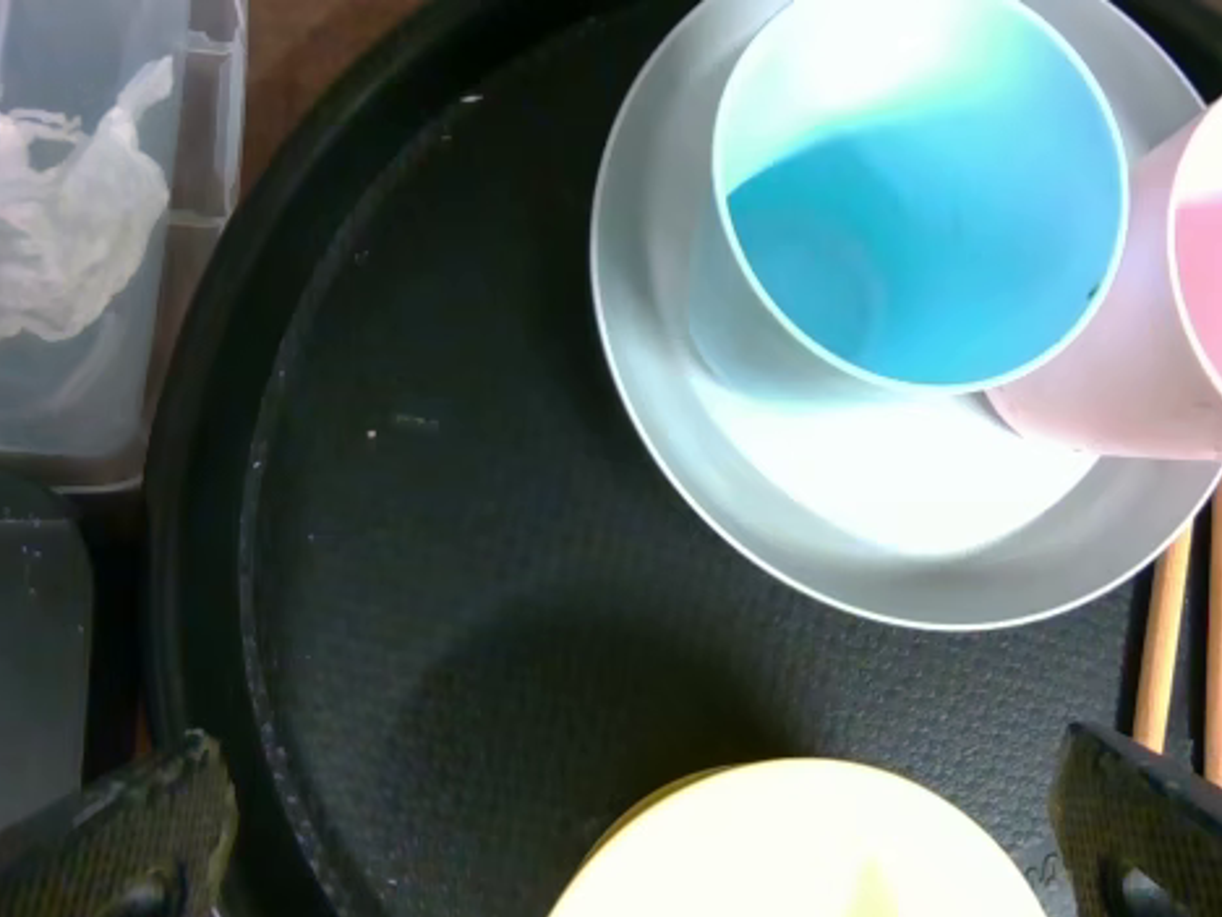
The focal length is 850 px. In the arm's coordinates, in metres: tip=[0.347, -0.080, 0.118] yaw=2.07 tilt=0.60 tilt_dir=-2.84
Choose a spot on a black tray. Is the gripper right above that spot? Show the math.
Black tray: pixel (471, 641)
Spot straight below the gripper: (579, 665)
Gap right in the image ~ -0.028 m
Gap up in the image ~ 0.006 m
Image right, in the arm's axes = (cos(yaw), sin(yaw)) = (cos(2.07), sin(2.07)) = (-0.479, 0.878)
Image up, in the arm's axes = (-sin(yaw), cos(yaw)) = (-0.878, -0.479)
Move = gap right * image right + gap up * image up = -0.028 * (-0.479, 0.878) + 0.006 * (-0.878, -0.479) = (0.008, -0.027) m
New position = tip + move = (0.347, -0.080) + (0.008, -0.027) = (0.355, -0.107) m
Distance to move = sqrt(0.008**2 + (-0.027)**2) = 0.028 m
Lined up (within 0.02 m)? 0.028 >= 0.02, so no
